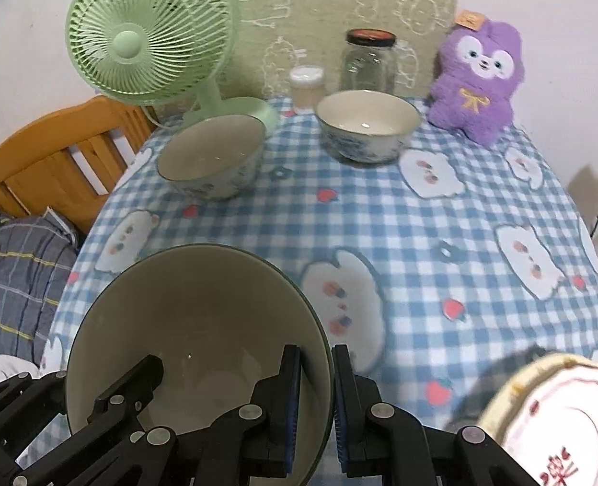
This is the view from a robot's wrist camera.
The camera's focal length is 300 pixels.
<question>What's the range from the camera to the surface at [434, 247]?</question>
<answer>275 millimetres.</answer>
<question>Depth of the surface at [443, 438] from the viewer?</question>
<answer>63 millimetres.</answer>
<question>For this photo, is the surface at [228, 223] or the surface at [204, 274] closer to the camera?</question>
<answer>The surface at [204, 274].</answer>
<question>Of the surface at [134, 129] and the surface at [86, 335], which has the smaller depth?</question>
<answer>The surface at [86, 335].</answer>
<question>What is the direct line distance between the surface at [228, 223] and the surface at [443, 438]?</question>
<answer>294 millimetres.</answer>
